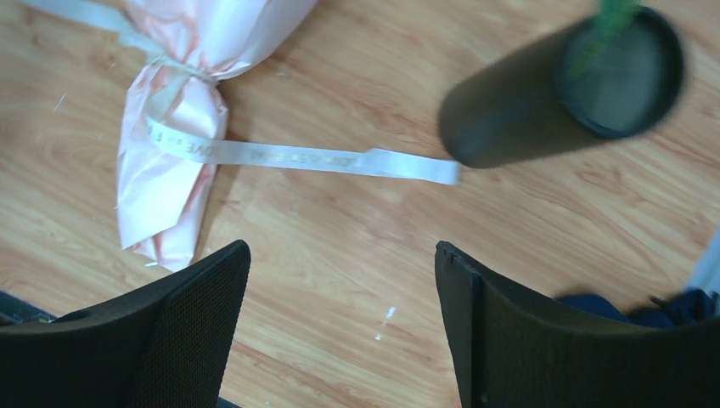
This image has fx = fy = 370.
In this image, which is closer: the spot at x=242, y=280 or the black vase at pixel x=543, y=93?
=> the spot at x=242, y=280
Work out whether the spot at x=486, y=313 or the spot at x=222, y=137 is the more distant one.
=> the spot at x=222, y=137
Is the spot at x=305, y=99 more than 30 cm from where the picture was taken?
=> yes
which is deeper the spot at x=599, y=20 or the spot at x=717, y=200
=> the spot at x=717, y=200
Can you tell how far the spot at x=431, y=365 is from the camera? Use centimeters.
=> 41.9 cm
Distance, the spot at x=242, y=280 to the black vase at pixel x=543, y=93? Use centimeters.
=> 18.8 cm
